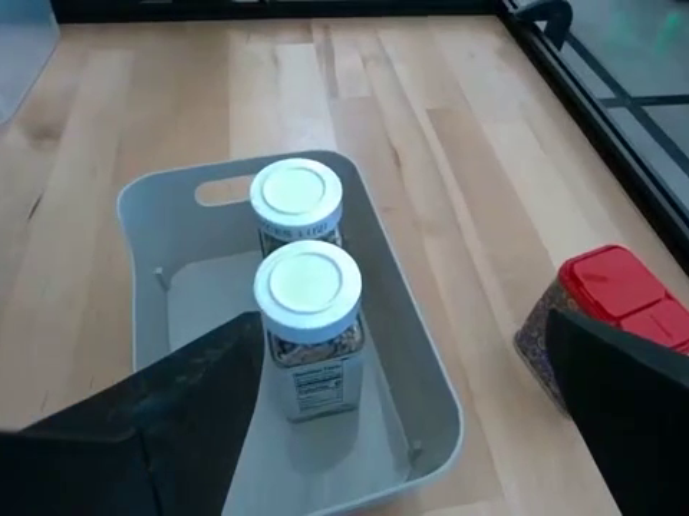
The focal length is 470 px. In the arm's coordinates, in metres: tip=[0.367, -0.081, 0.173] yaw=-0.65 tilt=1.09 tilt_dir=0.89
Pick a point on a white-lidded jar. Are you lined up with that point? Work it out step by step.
White-lidded jar: at (296, 187)
Where the gripper would land if it went straight down: below the image
Gap right in the image ≈ -0.038 m
Gap up in the image ≈ 0.117 m
Image right, in the arm's axes = (cos(yaw), sin(yaw)) = (cos(-0.65), sin(-0.65)) = (0.796, -0.605)
Image up, in the arm's axes = (-sin(yaw), cos(yaw)) = (0.605, 0.796)
Move = gap right × image right + gap up × image up = -0.038 × (0.796, -0.605) + 0.117 × (0.605, 0.796) = (0.041, 0.116) m
Target = tip + move = (0.367, -0.081) + (0.041, 0.116) = (0.408, 0.035) m
Length of the move = √(0.041² + 0.116²) = 0.123 m
Lined up (within 0.02 m)? 0.123 ≥ 0.02, so no
